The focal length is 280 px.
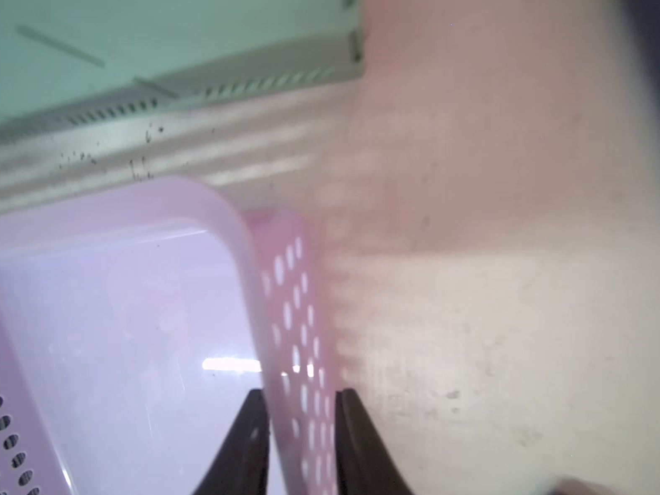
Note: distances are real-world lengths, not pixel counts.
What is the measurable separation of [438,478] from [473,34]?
0.680 feet

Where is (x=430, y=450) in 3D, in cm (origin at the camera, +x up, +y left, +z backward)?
(-10.5, -5.5, -16.0)

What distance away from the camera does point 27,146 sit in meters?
0.159

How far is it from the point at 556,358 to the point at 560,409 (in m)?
0.025

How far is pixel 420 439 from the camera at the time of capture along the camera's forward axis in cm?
16.0

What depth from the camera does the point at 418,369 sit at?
0.152m

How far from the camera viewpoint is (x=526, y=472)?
153mm

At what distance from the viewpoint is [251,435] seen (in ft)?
0.231

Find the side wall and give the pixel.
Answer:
[297, 309]

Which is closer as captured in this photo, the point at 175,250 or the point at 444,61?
the point at 444,61

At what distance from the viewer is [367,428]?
0.243 feet

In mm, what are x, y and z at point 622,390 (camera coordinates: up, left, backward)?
(-60, -132, -137)

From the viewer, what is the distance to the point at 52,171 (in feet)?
0.523

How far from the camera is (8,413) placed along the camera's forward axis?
17.0 centimetres

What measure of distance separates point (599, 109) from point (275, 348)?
151mm

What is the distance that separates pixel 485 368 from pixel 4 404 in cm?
29.4

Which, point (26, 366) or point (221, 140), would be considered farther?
point (26, 366)

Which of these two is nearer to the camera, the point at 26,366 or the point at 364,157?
the point at 364,157
